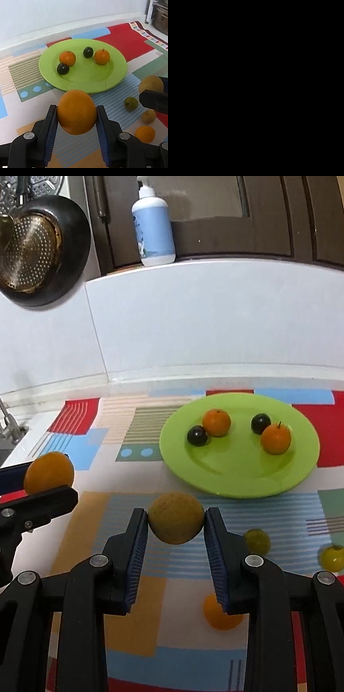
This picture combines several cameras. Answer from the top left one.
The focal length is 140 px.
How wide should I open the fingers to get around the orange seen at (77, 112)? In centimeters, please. It measures about 3.1 centimeters.
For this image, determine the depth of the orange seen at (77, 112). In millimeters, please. Estimated at 102 millimeters.
